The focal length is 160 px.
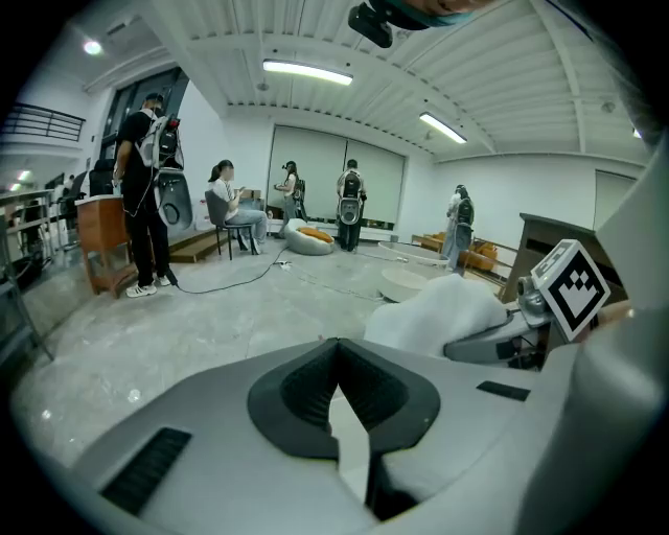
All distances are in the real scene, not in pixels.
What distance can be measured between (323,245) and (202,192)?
301.2 centimetres

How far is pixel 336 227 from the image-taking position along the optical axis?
12.678 ft

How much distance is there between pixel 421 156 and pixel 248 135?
4.512m

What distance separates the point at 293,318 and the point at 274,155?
143.98 inches

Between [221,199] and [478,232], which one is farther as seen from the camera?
[478,232]

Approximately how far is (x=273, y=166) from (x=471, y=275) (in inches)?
171.37

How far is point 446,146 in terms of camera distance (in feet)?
10.046

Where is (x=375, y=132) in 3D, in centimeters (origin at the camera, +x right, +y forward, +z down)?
(97.9, 321.9, -325.5)

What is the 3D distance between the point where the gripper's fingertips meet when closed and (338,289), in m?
1.269

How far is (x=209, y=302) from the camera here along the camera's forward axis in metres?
0.906

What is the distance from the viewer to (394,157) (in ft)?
12.273

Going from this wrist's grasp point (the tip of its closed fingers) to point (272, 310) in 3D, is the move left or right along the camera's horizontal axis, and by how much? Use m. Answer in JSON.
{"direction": "left", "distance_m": 0.425}

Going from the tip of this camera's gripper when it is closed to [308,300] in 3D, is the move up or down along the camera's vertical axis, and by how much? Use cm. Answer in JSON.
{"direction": "down", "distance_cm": 23.0}

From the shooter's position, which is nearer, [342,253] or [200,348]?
[200,348]

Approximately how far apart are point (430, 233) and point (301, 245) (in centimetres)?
391.8

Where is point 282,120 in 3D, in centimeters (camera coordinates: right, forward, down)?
(-117.8, 267.1, -312.0)

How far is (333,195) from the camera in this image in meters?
3.748

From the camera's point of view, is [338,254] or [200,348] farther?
[338,254]

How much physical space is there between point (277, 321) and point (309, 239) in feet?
5.139

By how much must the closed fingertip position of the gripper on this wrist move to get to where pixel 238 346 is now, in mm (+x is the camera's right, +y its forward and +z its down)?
(-478, 529, 352)

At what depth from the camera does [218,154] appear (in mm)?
2525

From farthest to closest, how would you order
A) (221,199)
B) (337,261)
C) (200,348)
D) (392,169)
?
(392,169) > (337,261) > (221,199) > (200,348)

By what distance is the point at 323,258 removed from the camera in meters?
2.238

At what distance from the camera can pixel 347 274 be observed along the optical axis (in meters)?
1.767

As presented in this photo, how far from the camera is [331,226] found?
12.646 feet

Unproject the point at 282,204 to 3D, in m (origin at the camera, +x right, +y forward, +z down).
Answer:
(-1.250, 3.457, -1.360)

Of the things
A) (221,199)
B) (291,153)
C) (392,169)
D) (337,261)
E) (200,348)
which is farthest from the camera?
(392,169)
